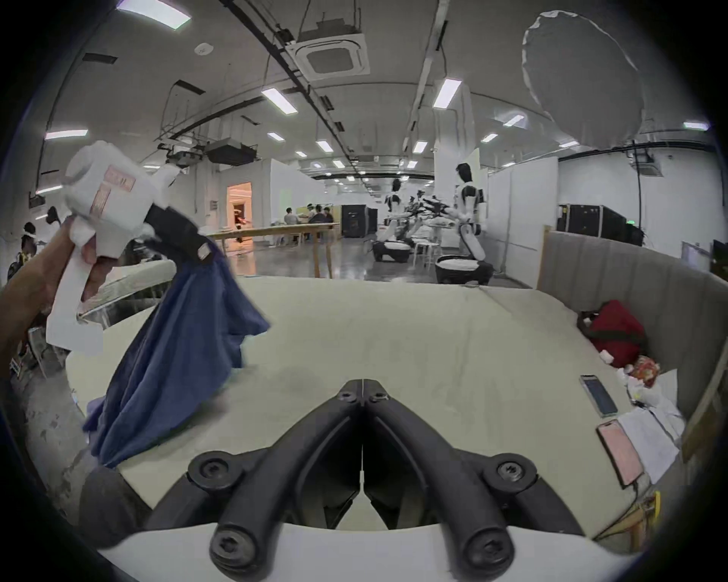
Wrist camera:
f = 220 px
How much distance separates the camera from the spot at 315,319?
679mm
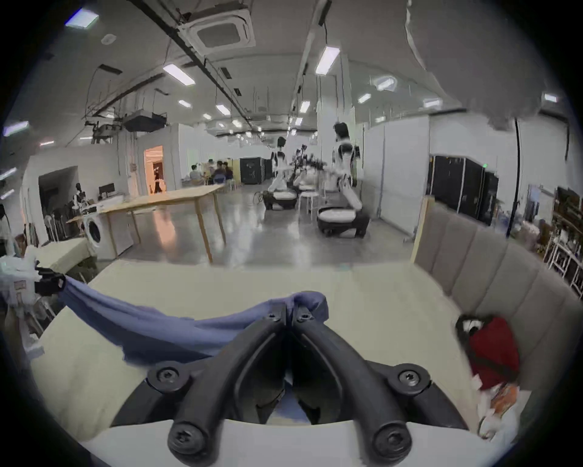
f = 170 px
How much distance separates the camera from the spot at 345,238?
2245mm
